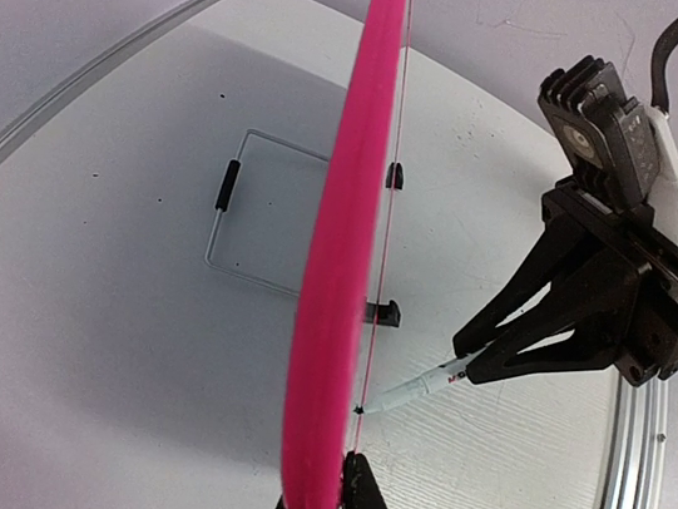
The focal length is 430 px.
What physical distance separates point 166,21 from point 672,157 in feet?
1.957

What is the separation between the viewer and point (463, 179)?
49.6cm

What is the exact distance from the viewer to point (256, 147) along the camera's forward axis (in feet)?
1.386

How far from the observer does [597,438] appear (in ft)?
1.233

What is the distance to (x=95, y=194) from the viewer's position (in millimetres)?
342

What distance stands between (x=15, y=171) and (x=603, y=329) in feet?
1.565

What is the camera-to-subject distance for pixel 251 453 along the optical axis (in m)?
0.284

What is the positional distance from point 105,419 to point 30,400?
0.206ft

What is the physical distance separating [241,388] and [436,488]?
17.9cm

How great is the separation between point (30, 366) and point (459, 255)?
41.0cm

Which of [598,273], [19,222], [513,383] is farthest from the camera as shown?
[513,383]

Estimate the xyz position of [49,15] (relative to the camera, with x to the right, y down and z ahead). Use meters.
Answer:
(-0.306, -0.252, 0.330)

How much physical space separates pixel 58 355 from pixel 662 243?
15.04 inches

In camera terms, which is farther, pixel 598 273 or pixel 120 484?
pixel 120 484

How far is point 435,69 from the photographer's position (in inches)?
23.90

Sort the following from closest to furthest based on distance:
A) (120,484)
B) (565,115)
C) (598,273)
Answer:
1. (565,115)
2. (598,273)
3. (120,484)

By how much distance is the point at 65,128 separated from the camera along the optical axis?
36.5 cm

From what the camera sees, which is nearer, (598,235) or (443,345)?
(598,235)

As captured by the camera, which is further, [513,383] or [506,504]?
[513,383]

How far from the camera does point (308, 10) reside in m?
0.592

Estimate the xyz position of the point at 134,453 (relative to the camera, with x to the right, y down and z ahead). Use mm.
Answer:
(-145, 142, 258)

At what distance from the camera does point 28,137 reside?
1.146 ft

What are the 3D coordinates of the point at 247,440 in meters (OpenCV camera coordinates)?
(-0.067, 0.136, 0.288)
